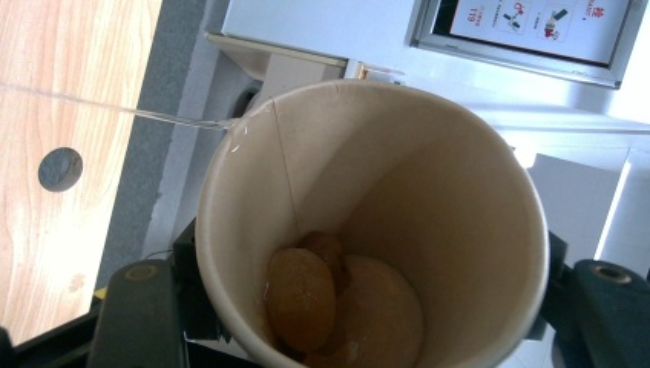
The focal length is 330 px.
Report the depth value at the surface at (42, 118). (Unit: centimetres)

32.1

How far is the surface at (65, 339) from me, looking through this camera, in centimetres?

6.3

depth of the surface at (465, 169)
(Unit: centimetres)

9.0

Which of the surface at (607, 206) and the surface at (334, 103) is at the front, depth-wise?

surface at (334, 103)

